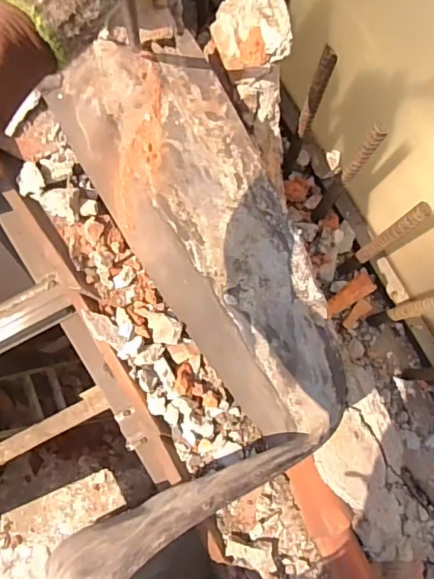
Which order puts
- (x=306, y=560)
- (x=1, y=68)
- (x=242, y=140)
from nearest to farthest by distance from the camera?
(x=1, y=68)
(x=242, y=140)
(x=306, y=560)

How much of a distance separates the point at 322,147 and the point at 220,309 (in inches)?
14.78

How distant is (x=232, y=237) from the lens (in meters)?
0.61

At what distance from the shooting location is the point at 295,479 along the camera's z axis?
74.2 cm

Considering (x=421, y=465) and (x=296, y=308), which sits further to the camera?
(x=421, y=465)

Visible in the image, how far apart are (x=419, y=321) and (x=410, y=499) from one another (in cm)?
28.9

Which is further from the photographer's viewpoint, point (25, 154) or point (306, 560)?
point (306, 560)

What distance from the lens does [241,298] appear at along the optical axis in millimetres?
650

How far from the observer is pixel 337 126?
0.81m

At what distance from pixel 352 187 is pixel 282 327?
336 mm

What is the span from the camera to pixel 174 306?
0.66m

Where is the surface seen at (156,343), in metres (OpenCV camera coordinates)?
(-0.080, 0.071, 0.661)

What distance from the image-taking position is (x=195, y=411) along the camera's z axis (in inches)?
27.48

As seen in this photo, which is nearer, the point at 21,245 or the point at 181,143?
the point at 181,143

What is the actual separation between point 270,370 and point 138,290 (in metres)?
0.20

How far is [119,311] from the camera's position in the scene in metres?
0.66

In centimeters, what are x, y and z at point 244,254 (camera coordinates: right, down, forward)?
(3.4, -4.3, 61.6)

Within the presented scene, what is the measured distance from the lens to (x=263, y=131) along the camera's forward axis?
66.7cm

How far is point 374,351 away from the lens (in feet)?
2.80

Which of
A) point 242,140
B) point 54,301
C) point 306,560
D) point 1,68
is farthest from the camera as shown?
point 306,560

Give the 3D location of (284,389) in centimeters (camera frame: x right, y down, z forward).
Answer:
(8.9, 13.1, 65.4)

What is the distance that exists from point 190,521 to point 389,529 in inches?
15.80

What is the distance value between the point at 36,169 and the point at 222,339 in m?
0.32
